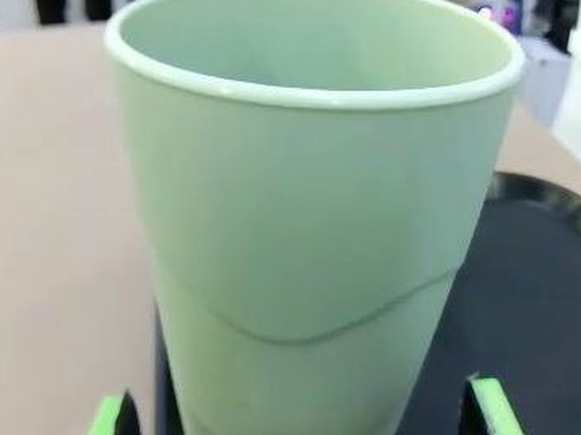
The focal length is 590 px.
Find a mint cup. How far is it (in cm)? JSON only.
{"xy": [317, 120], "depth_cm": 8.4}
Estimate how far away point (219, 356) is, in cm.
12.5
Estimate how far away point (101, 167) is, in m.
0.387
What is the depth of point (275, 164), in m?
0.090
